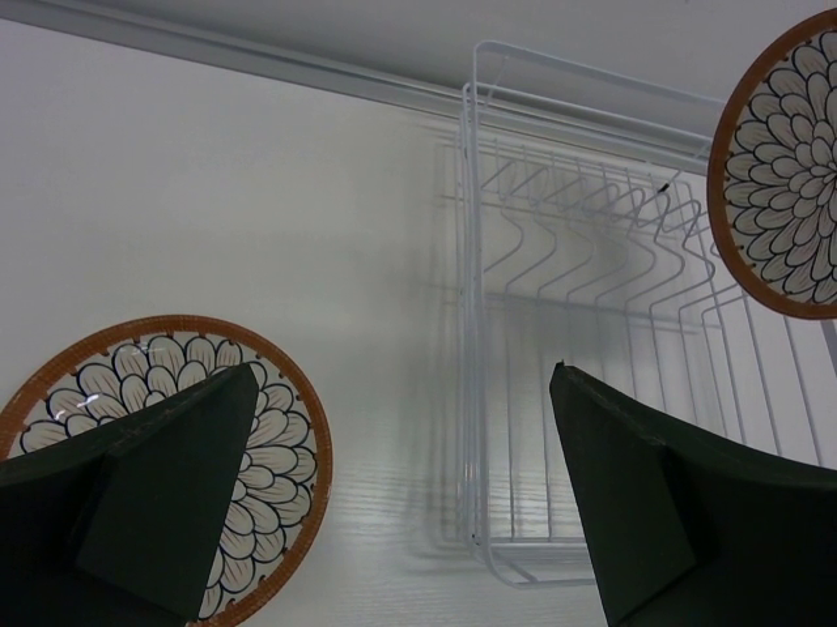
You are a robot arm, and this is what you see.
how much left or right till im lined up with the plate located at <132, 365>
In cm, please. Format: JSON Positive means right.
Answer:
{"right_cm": -19.1}
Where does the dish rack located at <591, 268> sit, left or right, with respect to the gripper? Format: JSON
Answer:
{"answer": "right"}
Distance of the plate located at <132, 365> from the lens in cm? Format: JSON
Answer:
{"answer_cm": 34.8}
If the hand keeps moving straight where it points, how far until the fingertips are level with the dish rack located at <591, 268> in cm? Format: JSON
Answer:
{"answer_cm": 28.1}
